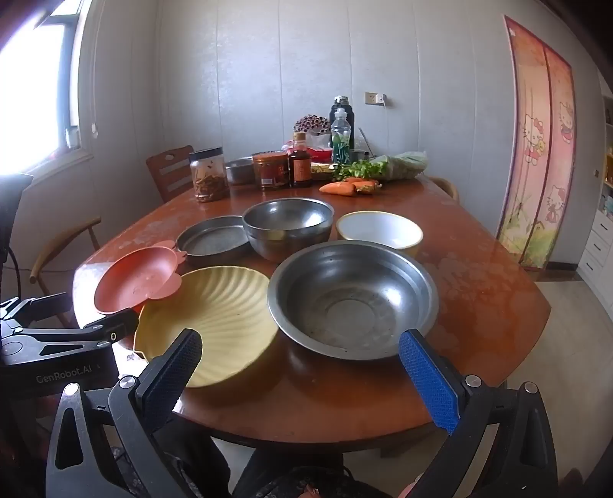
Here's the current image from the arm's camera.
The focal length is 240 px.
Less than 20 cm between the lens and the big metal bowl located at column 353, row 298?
no
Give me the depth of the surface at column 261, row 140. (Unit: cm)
126.9
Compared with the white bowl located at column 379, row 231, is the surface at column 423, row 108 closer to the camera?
no
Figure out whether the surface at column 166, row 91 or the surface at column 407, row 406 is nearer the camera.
surface at column 407, row 406
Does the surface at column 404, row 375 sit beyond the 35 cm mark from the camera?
no
